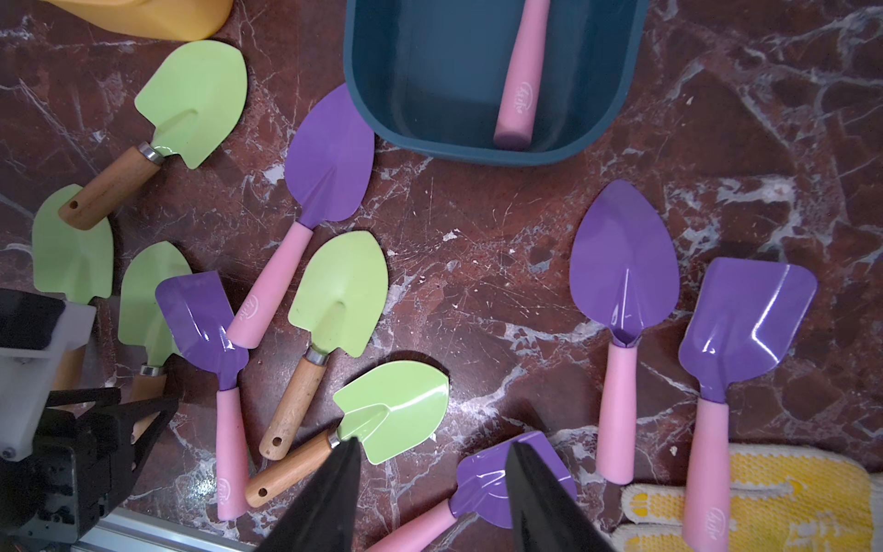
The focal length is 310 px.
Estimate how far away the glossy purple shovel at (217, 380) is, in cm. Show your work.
True span ≈ 17.6 cm
Edges: (187, 274), (246, 482)
Apparent span = √((246 − 187)² + (482 − 274)²) = 216 px
Distance from the camera = focal length × true span ÷ apparent span = 310 × 17.6 ÷ 216 = 25.3 cm
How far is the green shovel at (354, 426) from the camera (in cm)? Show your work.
True span ≈ 17.7 cm
Edges: (260, 472), (448, 381)
Apparent span = √((448 − 260)² + (472 − 381)²) = 209 px
Distance from the camera = focal length × true span ÷ apparent span = 310 × 17.7 ÷ 209 = 26.3 cm
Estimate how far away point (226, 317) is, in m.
0.27
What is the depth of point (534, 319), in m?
0.25
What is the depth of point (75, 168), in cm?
28.8
